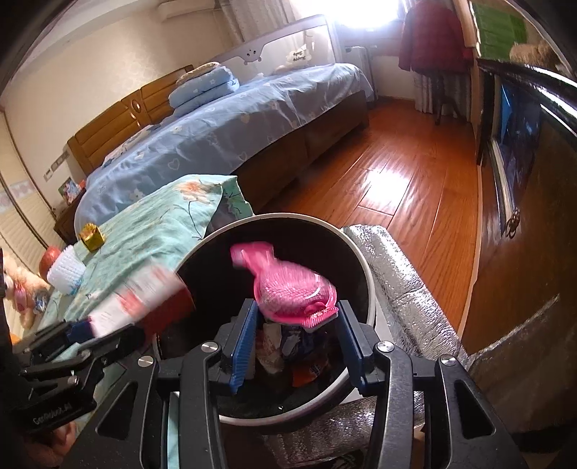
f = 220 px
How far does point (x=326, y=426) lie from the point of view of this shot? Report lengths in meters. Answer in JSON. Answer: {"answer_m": 0.266}
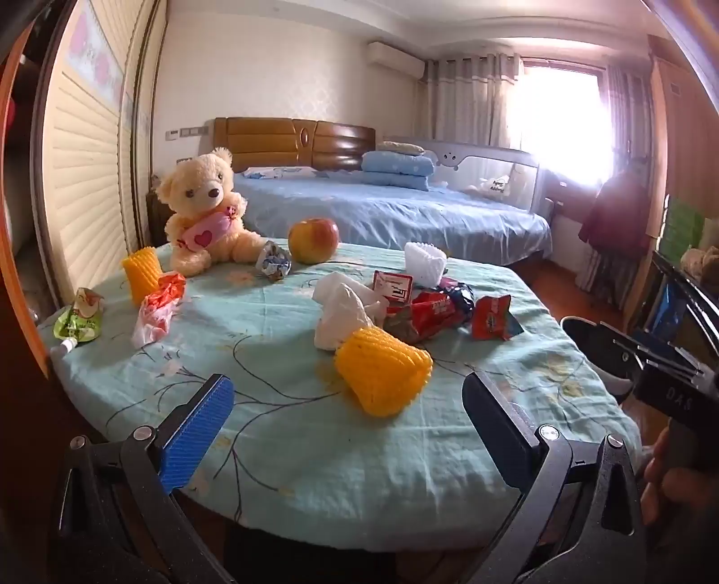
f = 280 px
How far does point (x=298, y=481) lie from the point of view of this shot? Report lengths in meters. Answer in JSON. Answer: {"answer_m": 0.159}
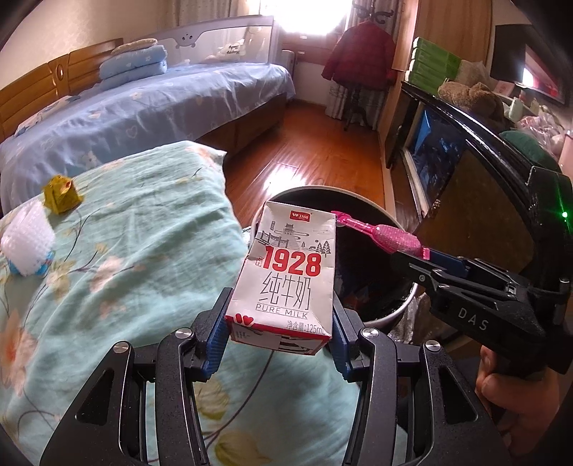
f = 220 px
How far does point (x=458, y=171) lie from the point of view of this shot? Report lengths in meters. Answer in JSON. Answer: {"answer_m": 0.361}
